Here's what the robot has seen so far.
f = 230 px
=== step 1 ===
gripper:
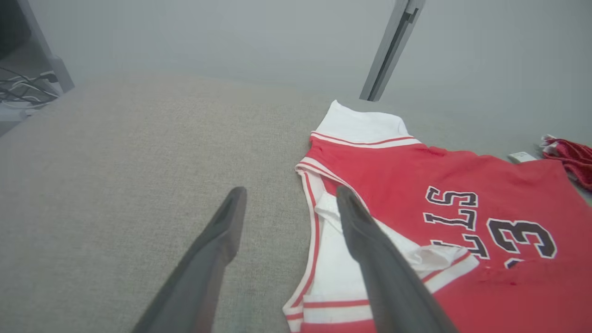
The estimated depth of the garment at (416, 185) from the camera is 25.7 centimetres.
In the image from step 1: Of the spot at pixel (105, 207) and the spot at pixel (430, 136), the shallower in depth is the spot at pixel (105, 207).
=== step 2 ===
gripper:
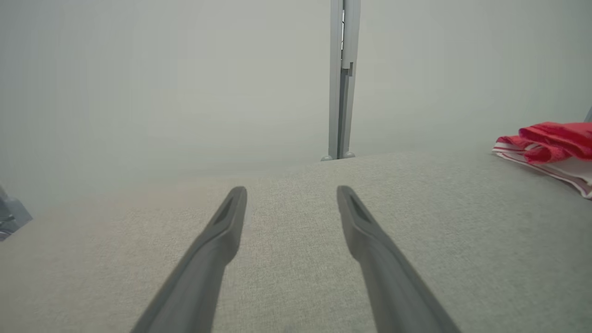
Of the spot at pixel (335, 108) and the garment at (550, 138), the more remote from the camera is the spot at pixel (335, 108).
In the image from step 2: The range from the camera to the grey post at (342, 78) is 61.3 centimetres.
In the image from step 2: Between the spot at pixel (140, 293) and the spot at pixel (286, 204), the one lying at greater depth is the spot at pixel (286, 204).
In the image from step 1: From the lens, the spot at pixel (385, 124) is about 34.5 centimetres away.
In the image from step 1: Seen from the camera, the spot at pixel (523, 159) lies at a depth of 35.1 centimetres.
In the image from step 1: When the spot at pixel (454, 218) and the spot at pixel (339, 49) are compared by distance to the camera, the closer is the spot at pixel (454, 218).
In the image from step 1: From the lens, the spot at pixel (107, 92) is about 32.0 centimetres away.
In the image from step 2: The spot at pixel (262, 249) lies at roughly 22.2 centimetres from the camera.
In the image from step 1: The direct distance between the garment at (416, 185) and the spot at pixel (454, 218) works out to 5.1 centimetres.
